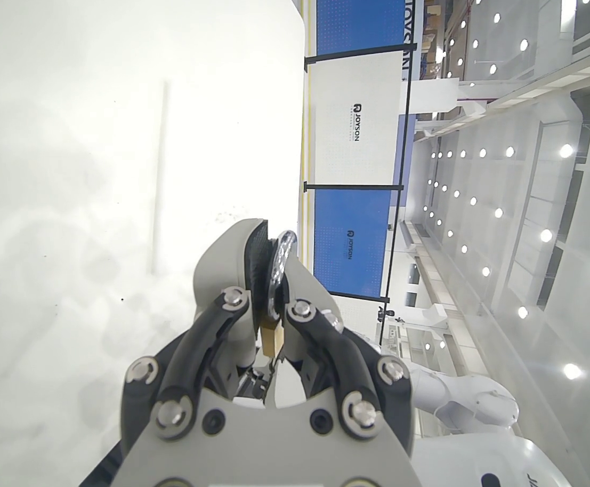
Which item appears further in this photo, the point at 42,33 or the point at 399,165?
the point at 399,165

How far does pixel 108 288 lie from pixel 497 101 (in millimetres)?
8495

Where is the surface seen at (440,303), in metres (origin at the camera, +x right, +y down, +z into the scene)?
(3.975, 1.633, 7.141)

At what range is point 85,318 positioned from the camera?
0.190 m

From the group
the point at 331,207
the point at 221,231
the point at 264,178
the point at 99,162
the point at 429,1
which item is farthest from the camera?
the point at 429,1

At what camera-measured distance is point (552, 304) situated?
5.138 metres

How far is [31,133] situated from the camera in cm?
14.0

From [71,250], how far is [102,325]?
7.5cm

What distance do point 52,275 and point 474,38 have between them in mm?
9896

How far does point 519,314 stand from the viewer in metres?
5.907

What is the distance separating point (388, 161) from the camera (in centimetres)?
290.1

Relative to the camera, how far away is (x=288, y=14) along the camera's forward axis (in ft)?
1.692

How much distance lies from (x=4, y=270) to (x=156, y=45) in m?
0.230

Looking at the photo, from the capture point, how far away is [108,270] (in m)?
0.207

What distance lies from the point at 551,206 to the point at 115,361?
7418mm

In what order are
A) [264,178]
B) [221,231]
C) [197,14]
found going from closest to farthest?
1. [197,14]
2. [221,231]
3. [264,178]

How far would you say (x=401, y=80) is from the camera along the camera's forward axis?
2.643 meters

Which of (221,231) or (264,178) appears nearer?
(221,231)

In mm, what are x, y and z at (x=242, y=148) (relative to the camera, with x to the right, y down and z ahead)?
(-85, -155, 410)

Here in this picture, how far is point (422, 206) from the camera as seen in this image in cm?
820.1

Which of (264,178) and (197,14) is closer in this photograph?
(197,14)

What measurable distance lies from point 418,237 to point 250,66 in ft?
28.176

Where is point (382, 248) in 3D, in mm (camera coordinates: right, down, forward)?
(1074, 59, 3197)
